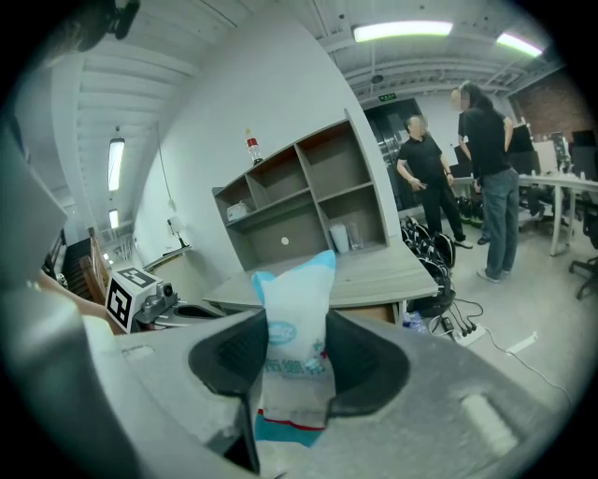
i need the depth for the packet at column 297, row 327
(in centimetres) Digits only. 8.4
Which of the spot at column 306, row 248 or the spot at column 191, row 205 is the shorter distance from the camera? spot at column 306, row 248
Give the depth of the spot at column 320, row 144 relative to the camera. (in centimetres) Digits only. 62.5
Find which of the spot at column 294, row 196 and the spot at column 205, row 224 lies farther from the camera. spot at column 205, row 224
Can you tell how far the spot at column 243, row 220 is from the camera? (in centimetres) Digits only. 85.5
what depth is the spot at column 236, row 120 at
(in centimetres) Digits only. 71.9
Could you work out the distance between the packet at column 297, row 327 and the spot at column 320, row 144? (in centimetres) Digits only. 76.8
